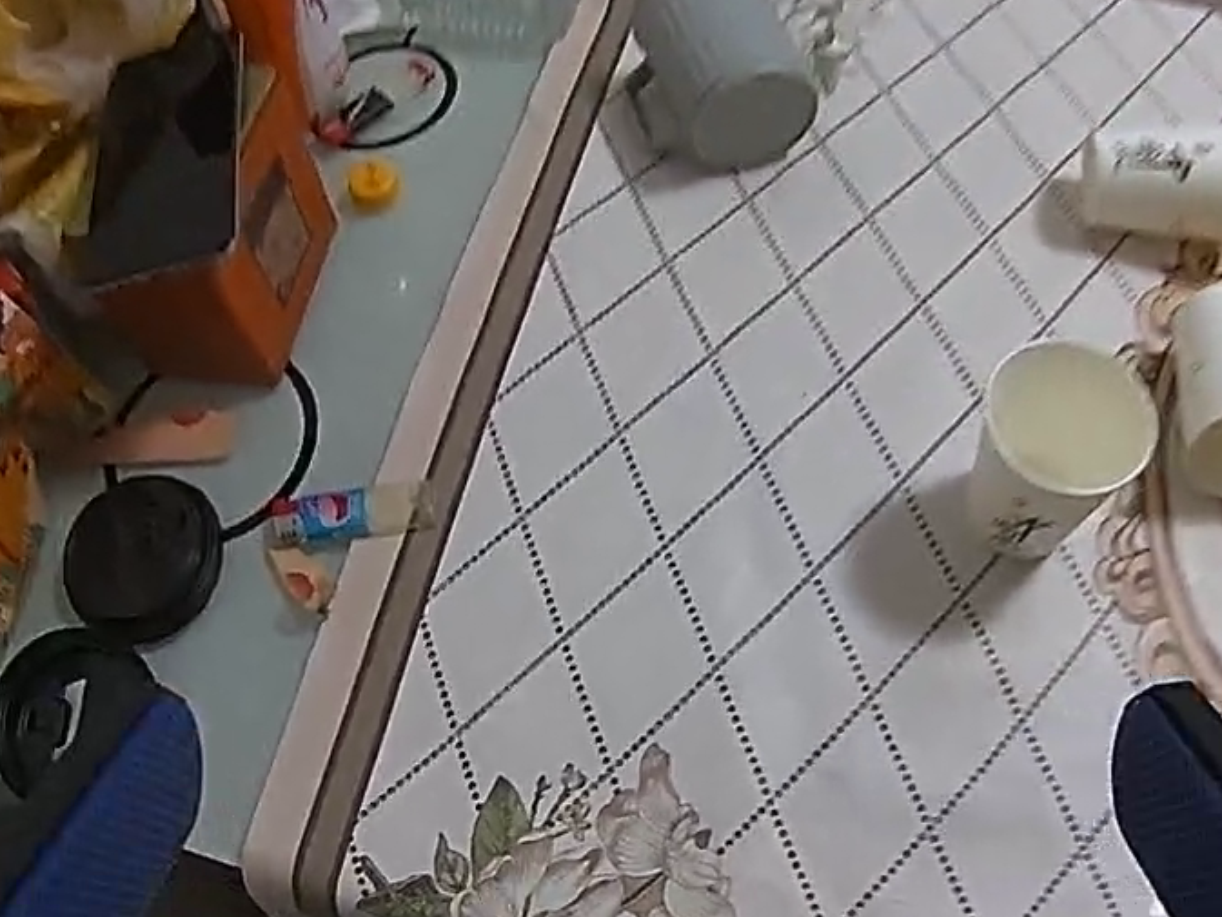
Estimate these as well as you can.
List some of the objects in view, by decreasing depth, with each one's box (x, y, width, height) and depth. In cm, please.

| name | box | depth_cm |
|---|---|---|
| black round lid | [62, 474, 161, 172] | 49.5 |
| orange cardboard box | [71, 25, 267, 360] | 45.4 |
| white paper cup | [968, 340, 190, 219] | 44.0 |

